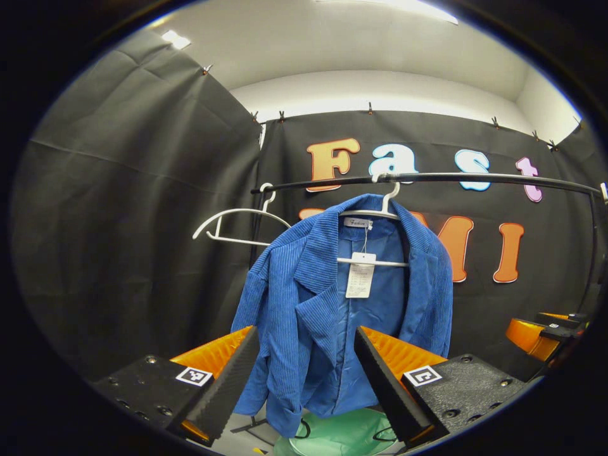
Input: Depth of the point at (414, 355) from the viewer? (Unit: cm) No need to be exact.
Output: around 8 centimetres
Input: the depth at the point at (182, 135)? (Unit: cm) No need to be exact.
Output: around 63 centimetres
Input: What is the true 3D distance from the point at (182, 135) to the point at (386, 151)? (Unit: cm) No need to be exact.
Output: around 90 centimetres
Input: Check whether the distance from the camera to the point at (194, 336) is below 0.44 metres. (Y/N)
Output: N
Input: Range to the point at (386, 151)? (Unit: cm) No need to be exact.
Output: around 83 centimetres
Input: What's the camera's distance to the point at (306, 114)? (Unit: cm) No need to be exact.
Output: around 109 centimetres
